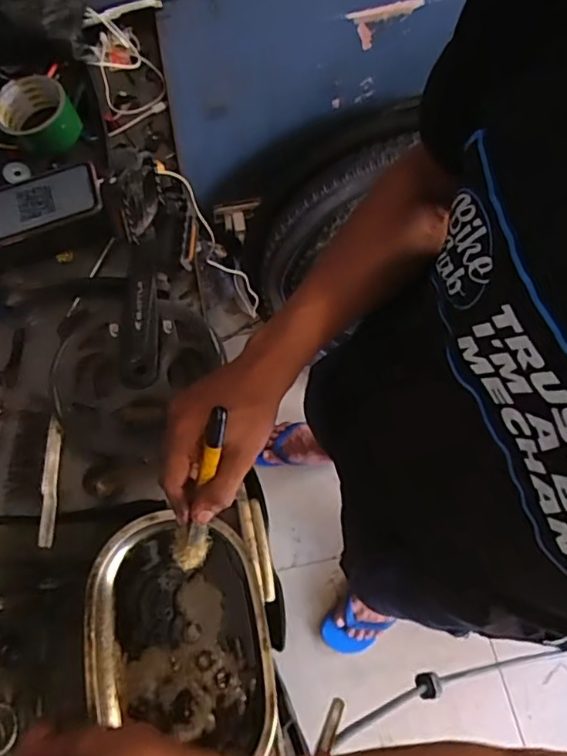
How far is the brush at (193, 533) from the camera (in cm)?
45.4
